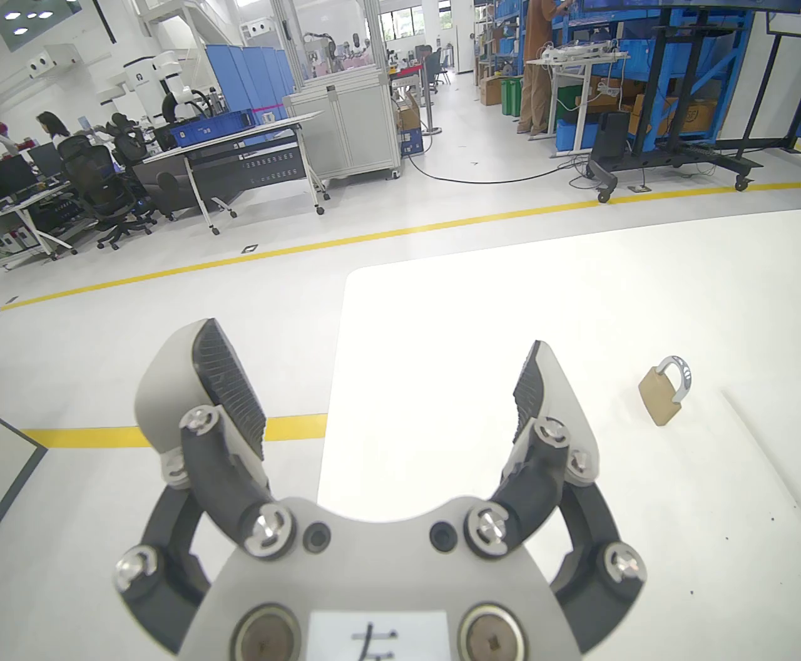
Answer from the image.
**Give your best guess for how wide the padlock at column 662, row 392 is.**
Best guess: 38 millimeters.

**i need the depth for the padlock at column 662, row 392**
That's 256 millimeters.

